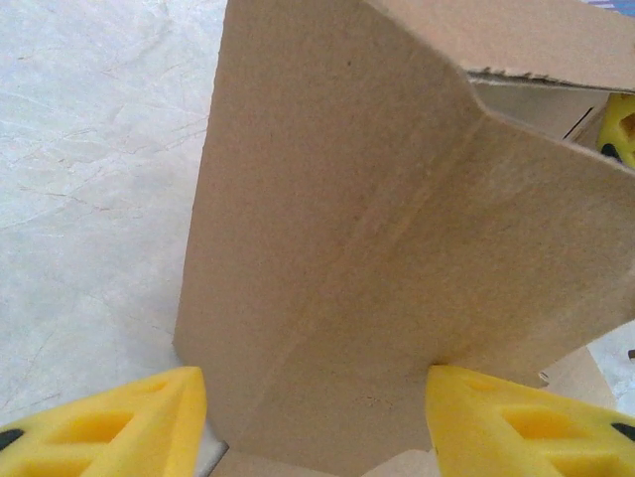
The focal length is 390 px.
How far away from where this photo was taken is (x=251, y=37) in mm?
72

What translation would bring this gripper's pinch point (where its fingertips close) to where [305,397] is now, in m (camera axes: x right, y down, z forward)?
(-0.003, 0.011, 0.021)

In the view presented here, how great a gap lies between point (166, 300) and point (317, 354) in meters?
0.11

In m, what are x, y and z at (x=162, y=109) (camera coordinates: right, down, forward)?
(-0.084, -0.073, 0.217)

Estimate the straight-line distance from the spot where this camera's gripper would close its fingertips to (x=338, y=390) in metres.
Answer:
0.02

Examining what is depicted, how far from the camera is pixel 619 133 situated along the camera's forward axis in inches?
6.36

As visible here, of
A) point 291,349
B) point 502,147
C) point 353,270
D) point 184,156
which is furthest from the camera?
point 184,156

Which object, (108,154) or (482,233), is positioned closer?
(482,233)

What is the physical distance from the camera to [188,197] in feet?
0.67

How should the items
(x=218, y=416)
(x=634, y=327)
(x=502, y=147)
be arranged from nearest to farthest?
(x=502, y=147) < (x=218, y=416) < (x=634, y=327)

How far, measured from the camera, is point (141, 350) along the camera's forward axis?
168 mm

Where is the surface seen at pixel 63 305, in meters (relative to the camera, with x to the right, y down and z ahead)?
(-0.103, 0.027, 0.160)

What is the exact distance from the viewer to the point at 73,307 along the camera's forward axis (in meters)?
0.16

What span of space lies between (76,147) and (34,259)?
59mm

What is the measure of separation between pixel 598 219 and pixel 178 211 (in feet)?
0.59

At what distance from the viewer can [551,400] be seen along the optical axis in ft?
0.23

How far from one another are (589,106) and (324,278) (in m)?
0.17

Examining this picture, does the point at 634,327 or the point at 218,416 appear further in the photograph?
the point at 634,327

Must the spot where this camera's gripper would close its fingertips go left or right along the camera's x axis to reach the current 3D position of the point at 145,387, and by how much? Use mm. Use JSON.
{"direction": "left", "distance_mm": 35}

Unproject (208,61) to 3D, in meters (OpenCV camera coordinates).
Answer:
(-0.066, -0.114, 0.247)

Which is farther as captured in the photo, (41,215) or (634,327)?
(634,327)

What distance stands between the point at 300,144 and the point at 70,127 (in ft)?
0.56

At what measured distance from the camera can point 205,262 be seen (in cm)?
11.6

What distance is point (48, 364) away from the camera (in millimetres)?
150

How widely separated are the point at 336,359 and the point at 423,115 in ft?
0.21

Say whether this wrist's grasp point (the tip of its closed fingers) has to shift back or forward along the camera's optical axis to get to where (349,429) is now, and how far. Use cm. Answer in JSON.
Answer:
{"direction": "forward", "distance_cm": 3.9}

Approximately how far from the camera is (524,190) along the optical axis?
0.06 m
